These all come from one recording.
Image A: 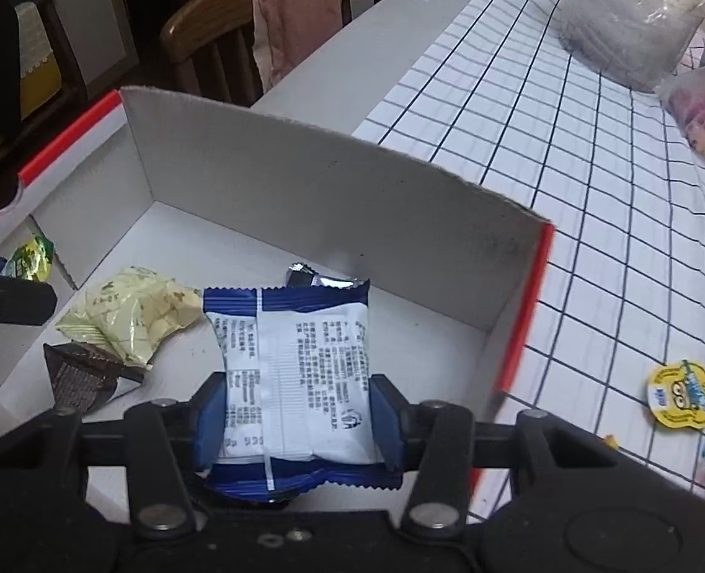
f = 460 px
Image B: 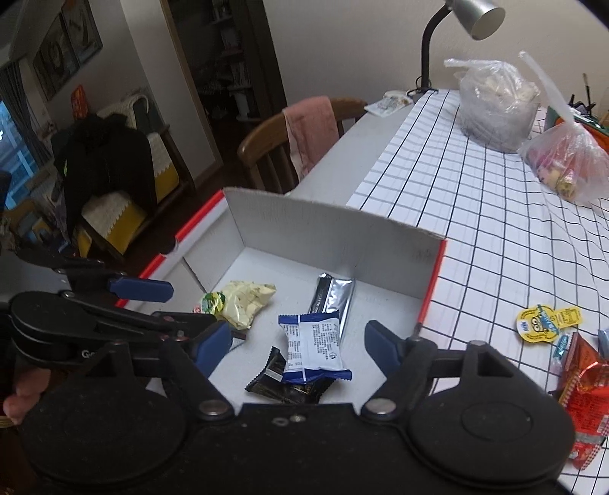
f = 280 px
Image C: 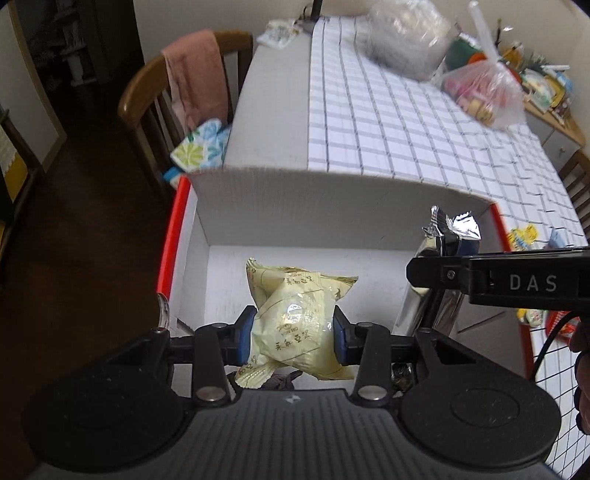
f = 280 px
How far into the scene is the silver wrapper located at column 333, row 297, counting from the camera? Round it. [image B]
32 centimeters
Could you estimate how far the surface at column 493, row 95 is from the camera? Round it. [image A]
46 centimeters
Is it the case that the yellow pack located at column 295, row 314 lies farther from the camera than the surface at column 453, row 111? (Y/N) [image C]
N
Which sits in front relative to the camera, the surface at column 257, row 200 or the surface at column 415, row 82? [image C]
the surface at column 257, row 200
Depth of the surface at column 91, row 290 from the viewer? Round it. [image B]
17 centimeters
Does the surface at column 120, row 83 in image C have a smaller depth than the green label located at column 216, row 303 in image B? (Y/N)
N
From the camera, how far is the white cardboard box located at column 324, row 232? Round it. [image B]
32 centimeters
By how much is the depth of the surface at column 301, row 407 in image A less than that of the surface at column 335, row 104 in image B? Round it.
62 centimeters
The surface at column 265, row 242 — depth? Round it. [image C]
28 centimeters
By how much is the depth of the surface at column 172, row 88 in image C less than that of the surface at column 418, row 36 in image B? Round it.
16 centimeters
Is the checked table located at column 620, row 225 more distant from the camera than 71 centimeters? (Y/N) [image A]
N
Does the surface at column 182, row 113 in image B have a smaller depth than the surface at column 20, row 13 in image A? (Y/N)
N
